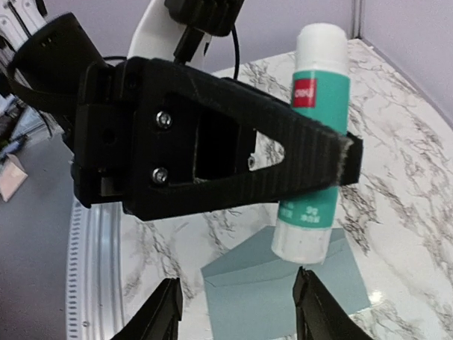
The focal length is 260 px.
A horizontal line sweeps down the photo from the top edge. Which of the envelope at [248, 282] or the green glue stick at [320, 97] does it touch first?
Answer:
the green glue stick
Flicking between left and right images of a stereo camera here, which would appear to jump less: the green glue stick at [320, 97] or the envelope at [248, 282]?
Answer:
the envelope
